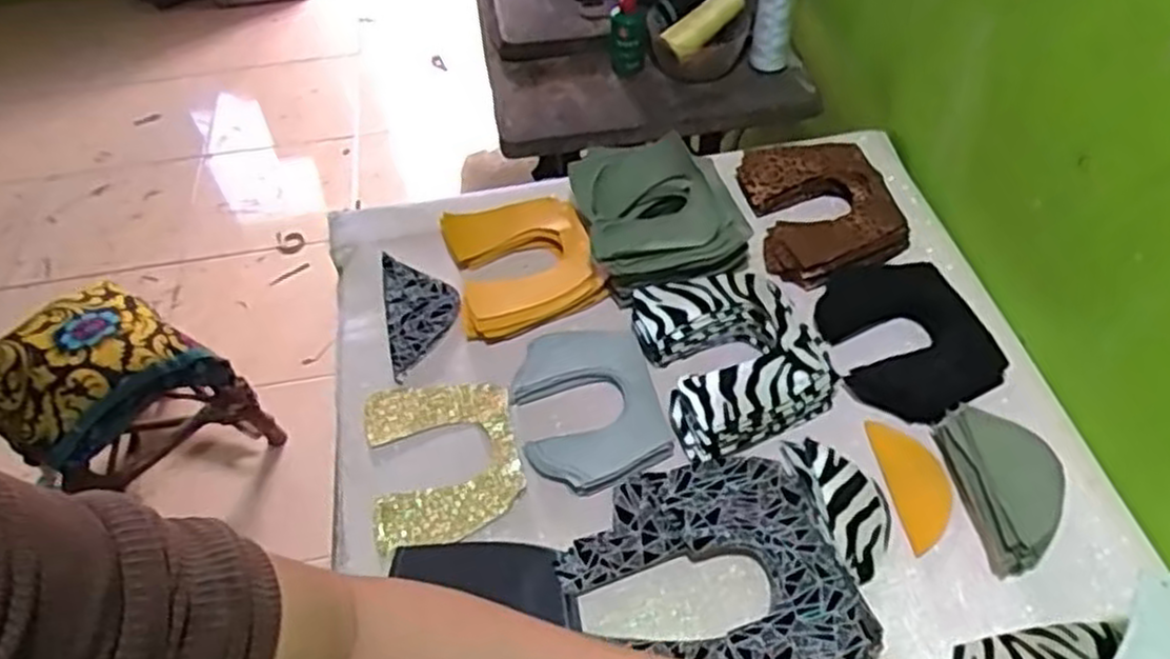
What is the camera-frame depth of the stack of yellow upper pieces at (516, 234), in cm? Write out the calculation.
Edge pixels: (461, 311), (606, 279)
Actual size across the line of sight: about 14.5 cm
Size in pixels = sqrt((606 - 461)^2 + (311 - 279)^2) = 148 px
Focal length: about 810 px
Distance from the camera = focal length * actual size / size in pixels = 810 * 14.5 / 148 = 79.4 cm
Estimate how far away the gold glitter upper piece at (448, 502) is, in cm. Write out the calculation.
Edge pixels: (444, 385), (444, 543)
Actual size across the line of sight: about 13.2 cm
Size in pixels = 543 - 385 = 158 px
Distance from the camera = focal length * actual size / size in pixels = 810 * 13.2 / 158 = 67.7 cm
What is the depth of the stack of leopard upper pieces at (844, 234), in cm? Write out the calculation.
Edge pixels: (768, 146), (815, 287)
Actual size across the line of sight: about 14.9 cm
Size in pixels = sqrt((815 - 768)^2 + (287 - 146)^2) = 149 px
Distance from the camera = focal length * actual size / size in pixels = 810 * 14.9 / 149 = 81.0 cm
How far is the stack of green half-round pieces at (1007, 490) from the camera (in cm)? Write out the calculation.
Edge pixels: (962, 404), (1034, 567)
Actual size across the line of sight: about 13.4 cm
Size in pixels = sqrt((1034 - 962)^2 + (567 - 404)^2) = 178 px
Distance from the camera = focal length * actual size / size in pixels = 810 * 13.4 / 178 = 61.0 cm
